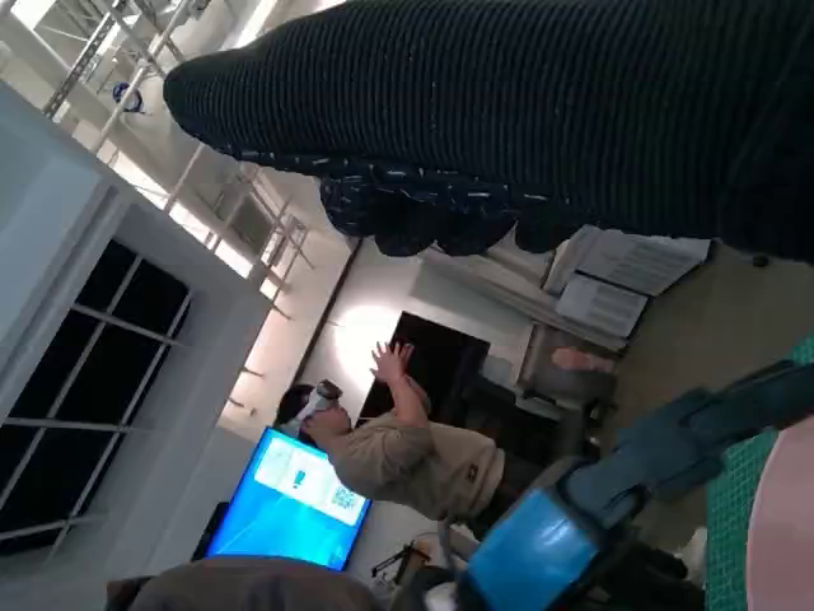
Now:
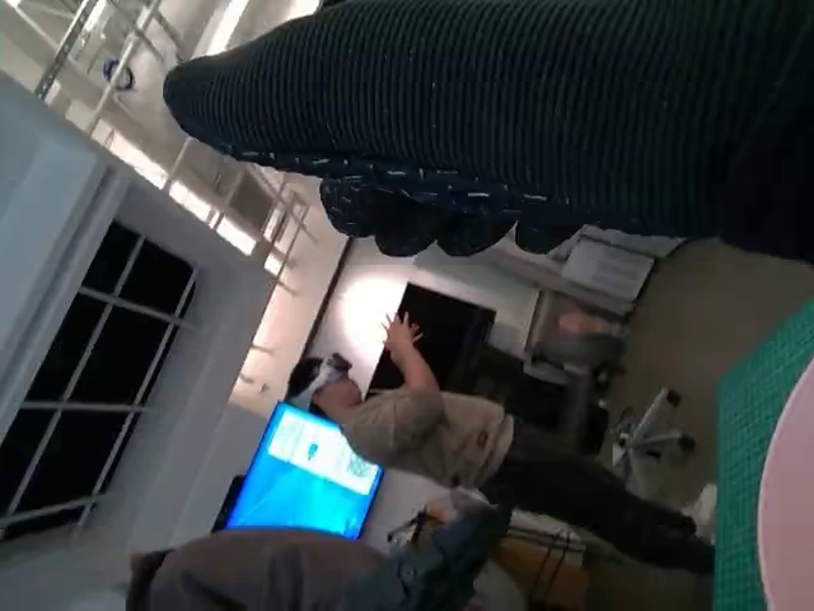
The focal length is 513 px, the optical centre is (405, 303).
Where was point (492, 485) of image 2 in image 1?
[481, 522]
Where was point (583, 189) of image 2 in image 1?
on the gripper
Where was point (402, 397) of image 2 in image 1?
[392, 427]
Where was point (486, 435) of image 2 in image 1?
[476, 469]
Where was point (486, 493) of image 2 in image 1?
[475, 530]
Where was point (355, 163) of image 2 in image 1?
on the gripper
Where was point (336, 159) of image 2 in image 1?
on the gripper
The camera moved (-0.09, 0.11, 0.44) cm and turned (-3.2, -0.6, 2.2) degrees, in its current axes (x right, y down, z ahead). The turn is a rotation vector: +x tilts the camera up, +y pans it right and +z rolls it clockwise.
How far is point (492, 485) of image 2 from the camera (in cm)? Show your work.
Same point in image 1: (481, 522)
Lens distortion: small
Without the rotation = (481, 522) rotated by (3.2, 0.6, -2.2) degrees = (492, 486)
Disparity in y = 486 - 485 = 1 px, too small to triangulate
Estimated depth ≈ 142.8 cm
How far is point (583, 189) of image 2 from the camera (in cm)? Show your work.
Same point in image 1: it moves with the camera, so can't triangulate
Estimated depth ≈ 7.0 cm
